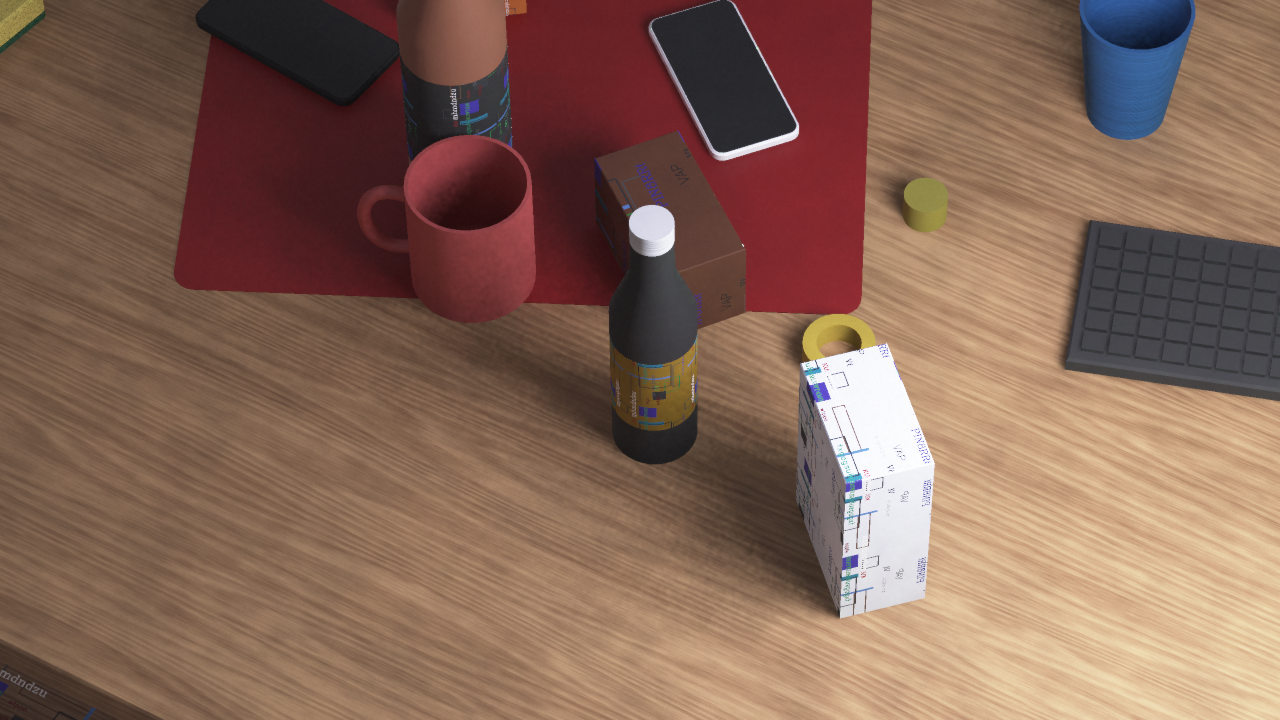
How far away does the cylinder seen at x=925, y=204 sit from the point where this was shot, in feet?
Answer: Around 10.2 ft
What's the camera's distance to the box seen at x=693, y=211, in feet?
Answer: Around 10.0 ft
Report the point-to-point distance between the point at x=409, y=644 and the cylinder seen at x=925, y=204. Use feet.
Answer: Around 1.7 ft
Work out how far the point at x=409, y=644 is from the camera's viewpoint. Use feet.
Answer: Around 9.6 ft
what is distance between the box seen at x=693, y=211 and the mug seen at x=464, y=227
Use feet.
Answer: Around 0.6 ft
How much distance lies between the point at x=1074, y=431 and the point at x=905, y=560, point to point, in feet?
Answer: Around 0.6 ft
